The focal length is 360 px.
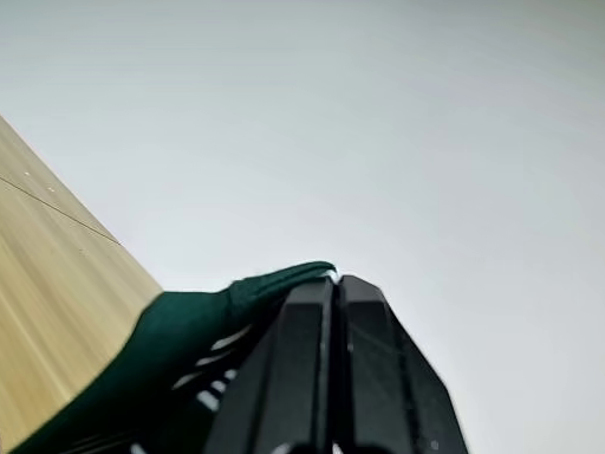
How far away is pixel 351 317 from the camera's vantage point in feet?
0.225

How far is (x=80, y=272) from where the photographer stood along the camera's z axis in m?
0.602

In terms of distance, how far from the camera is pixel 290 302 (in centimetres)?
7.5

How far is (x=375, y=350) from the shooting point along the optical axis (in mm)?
62

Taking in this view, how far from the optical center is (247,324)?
9.0 cm
